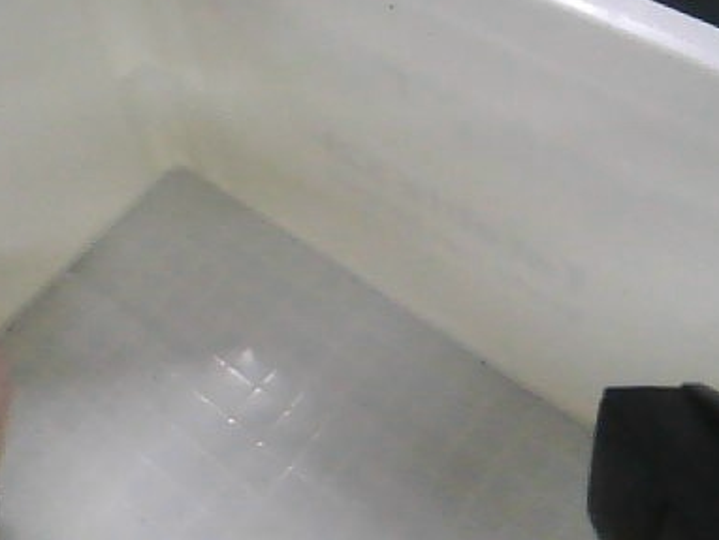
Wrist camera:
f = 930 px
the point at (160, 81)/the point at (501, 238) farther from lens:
the point at (160, 81)
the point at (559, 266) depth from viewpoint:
13.3 inches
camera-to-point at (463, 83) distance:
11.8 inches
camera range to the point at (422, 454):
16.6 inches
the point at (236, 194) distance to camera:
19.1 inches
